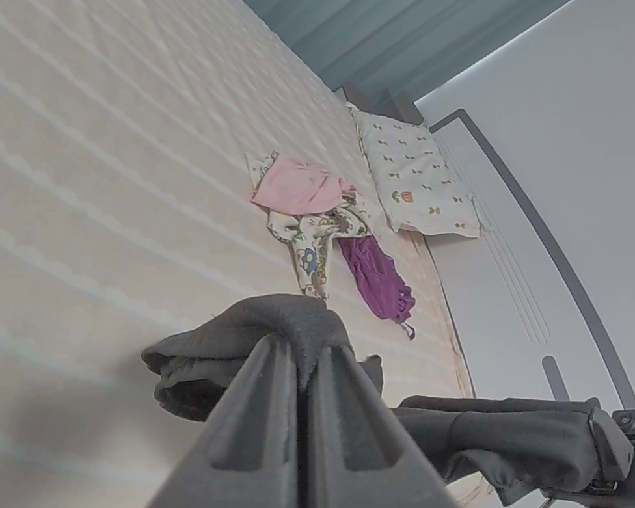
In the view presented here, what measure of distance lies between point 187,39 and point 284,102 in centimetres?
34.9

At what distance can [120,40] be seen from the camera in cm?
41.5

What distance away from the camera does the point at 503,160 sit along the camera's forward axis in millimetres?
1279

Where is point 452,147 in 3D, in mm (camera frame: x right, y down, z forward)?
(637, -472, 1462)

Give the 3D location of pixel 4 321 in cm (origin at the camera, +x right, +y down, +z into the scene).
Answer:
(-24.4, 7.0, 21.1)

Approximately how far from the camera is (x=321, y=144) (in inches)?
37.80

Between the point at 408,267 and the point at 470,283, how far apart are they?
26.9cm

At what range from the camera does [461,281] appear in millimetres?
1196

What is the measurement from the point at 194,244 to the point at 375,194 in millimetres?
830

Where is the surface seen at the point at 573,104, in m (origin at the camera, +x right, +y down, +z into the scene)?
(1.103, -0.562, 1.133)

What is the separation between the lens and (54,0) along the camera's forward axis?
314mm

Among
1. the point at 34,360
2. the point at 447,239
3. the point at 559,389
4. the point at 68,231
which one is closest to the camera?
the point at 34,360

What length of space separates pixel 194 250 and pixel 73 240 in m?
0.155

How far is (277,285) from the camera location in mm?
530

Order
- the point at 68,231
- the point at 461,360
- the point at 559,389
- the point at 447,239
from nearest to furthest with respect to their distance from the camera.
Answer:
1. the point at 68,231
2. the point at 559,389
3. the point at 461,360
4. the point at 447,239

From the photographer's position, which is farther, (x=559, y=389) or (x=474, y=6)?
(x=474, y=6)

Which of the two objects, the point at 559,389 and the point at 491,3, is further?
the point at 491,3

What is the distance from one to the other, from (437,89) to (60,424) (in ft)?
6.671

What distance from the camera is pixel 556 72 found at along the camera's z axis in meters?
1.230

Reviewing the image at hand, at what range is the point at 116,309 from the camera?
0.304 meters

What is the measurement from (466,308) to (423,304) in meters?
0.196

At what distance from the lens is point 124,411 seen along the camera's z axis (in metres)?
0.273

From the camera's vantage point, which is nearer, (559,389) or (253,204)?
(253,204)
